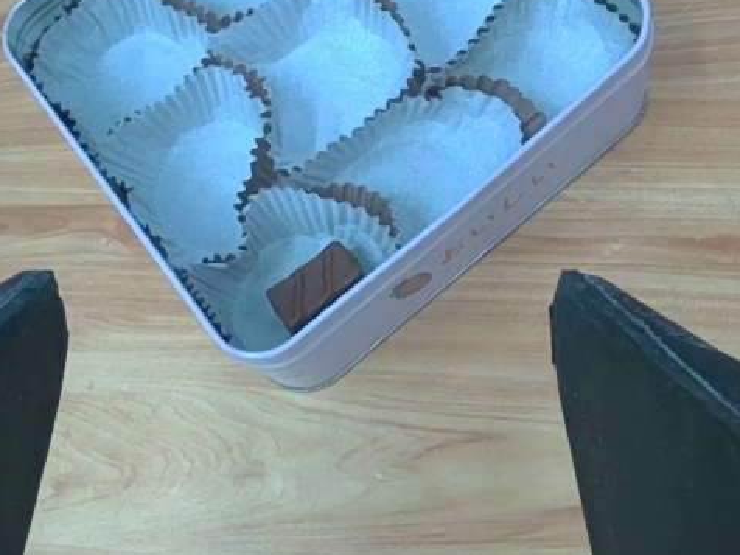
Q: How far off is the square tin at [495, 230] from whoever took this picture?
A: Approx. 35.5 cm.
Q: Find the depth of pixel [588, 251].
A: Approx. 36.7 cm.
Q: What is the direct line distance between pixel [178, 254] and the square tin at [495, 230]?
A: Approx. 11.4 cm.
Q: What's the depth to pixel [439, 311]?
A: Approx. 37.1 cm.
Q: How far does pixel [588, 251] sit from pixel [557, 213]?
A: Approx. 1.8 cm.
